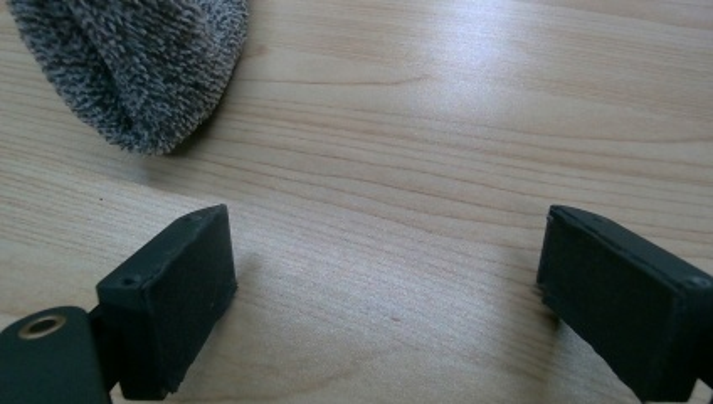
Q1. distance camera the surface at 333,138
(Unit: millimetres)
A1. Close to 124 mm.

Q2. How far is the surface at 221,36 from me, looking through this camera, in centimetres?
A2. That's 11.7 cm.

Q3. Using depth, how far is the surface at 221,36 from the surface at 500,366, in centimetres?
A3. Roughly 12.6 cm.

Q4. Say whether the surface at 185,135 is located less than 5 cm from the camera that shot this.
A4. no

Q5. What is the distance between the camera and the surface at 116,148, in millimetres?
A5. Somewhere near 122 mm.

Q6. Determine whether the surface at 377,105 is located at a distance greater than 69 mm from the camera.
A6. yes

